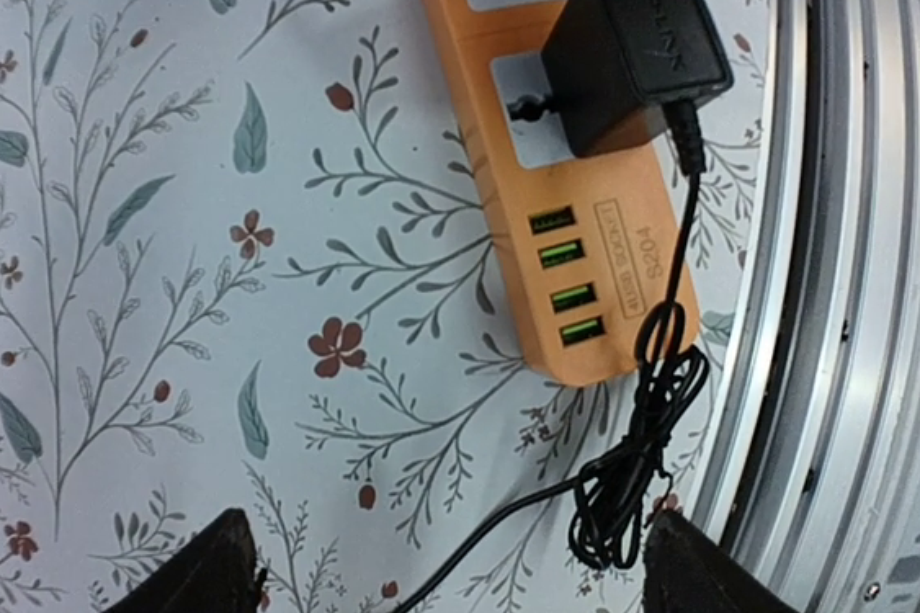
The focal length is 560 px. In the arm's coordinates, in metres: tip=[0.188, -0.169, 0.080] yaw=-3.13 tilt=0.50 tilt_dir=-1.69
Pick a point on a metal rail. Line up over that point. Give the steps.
Metal rail: at (863, 285)
Where the gripper would land: (434, 437)
Offset right in the picture ≈ 0.177 m
Offset up in the picture ≈ 0.048 m
Picture right, in the arm's axes = (cos(yaw), sin(yaw)) = (cos(-3.13), sin(-3.13)) = (-1.000, -0.012)
Picture up, in the arm's axes = (-sin(yaw), cos(yaw)) = (0.012, -1.000)
Move = offset right * picture right + offset up * picture up = 0.177 * (-1.000, -0.012) + 0.048 * (0.012, -1.000) = (-0.176, -0.050) m
New position = tip + move = (0.188, -0.169) + (-0.176, -0.050) = (0.012, -0.219) m
Distance to move = sqrt((-0.176)^2 + (-0.050)^2) = 0.183 m
Lined up before moving (within 0.02 m)? 0.183 >= 0.02, so no
